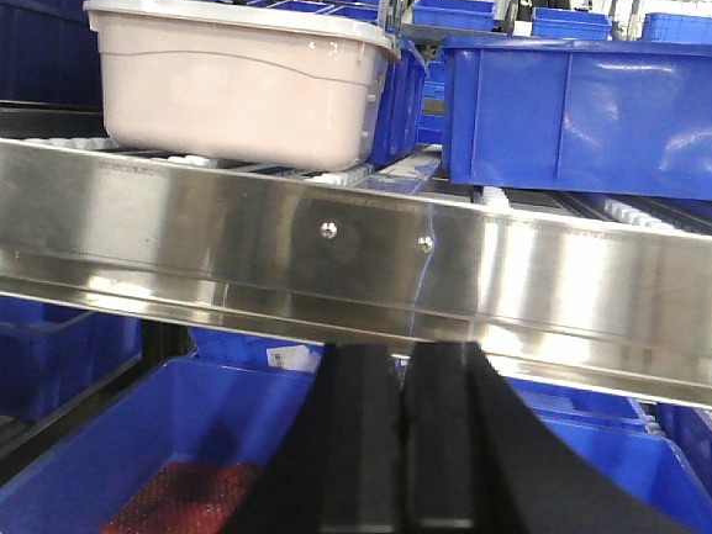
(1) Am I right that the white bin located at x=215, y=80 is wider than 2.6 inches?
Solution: yes
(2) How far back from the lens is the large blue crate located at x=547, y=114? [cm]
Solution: roughly 69.3 centimetres
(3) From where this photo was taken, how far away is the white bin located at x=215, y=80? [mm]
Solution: roughly 611 millimetres
